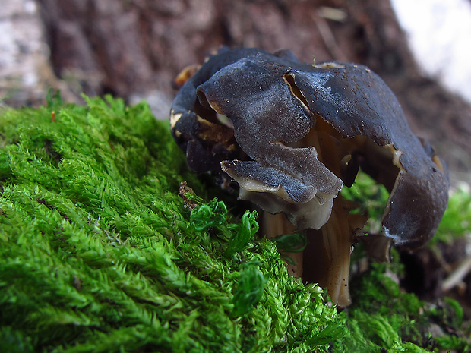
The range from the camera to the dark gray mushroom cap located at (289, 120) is 7.5 centimeters.
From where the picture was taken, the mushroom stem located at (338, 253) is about 8.8 centimeters away.
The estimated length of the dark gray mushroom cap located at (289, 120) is 4.9 centimeters.
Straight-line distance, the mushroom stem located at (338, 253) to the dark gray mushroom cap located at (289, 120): 3.0 centimeters.
